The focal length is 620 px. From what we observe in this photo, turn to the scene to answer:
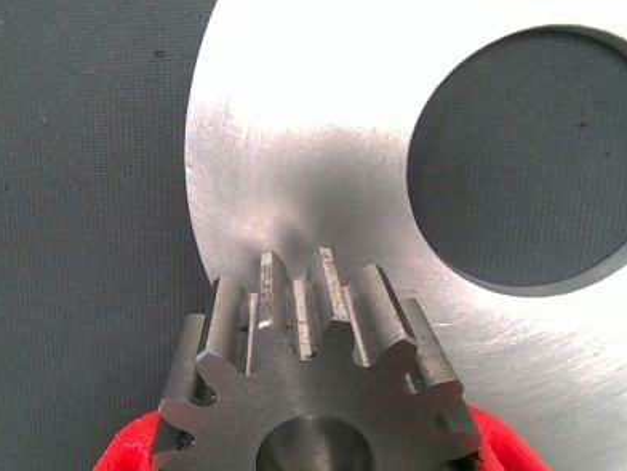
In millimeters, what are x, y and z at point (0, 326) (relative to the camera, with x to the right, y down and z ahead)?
(-74, 21, 138)

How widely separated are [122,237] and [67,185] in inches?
0.64

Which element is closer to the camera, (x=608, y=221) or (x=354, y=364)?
(x=354, y=364)

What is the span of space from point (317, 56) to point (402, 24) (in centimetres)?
1.6

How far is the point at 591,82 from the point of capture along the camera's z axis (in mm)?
124

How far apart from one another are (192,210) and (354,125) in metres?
0.036

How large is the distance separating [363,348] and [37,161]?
0.089m

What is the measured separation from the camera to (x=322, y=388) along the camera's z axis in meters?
0.075

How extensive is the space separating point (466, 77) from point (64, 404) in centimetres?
11.5

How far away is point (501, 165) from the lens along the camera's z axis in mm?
127

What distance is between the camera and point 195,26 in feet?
0.403

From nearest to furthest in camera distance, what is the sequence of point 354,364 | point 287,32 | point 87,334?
point 354,364 < point 287,32 < point 87,334

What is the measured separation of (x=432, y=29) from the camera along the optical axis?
0.383 ft

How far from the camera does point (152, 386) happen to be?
14.0 cm

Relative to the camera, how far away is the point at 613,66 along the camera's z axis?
12.4 centimetres

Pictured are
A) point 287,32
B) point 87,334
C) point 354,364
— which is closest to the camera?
point 354,364

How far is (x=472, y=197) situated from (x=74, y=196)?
8.4cm

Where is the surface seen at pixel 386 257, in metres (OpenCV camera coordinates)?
(0.014, 0.005, 0.126)

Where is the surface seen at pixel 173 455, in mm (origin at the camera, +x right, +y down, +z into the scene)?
(-18, 28, 76)

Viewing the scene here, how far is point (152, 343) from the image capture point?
137 millimetres

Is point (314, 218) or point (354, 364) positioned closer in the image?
point (354, 364)

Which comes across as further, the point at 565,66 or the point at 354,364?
the point at 565,66

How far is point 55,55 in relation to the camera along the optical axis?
0.125 meters
